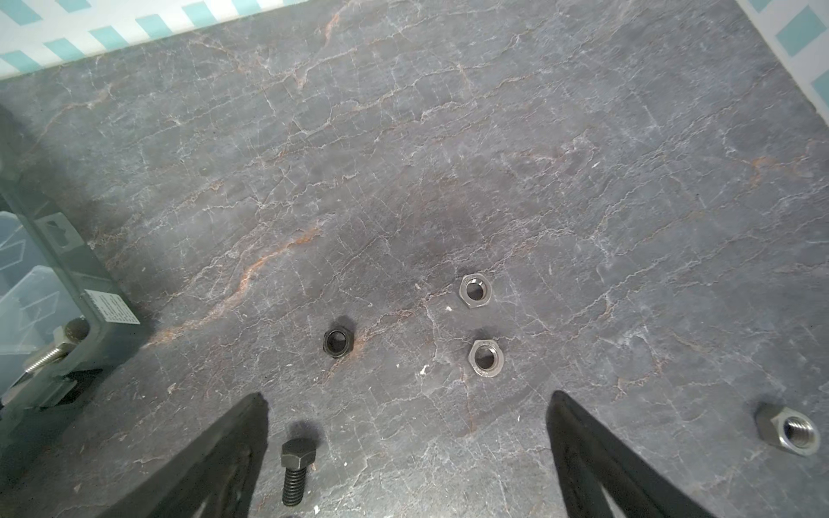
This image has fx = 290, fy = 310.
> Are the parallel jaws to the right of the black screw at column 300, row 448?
yes
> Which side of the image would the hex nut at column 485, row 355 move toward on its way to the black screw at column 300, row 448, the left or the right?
left
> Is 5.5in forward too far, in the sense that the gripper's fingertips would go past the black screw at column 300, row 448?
yes
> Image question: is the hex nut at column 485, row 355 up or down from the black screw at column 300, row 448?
up
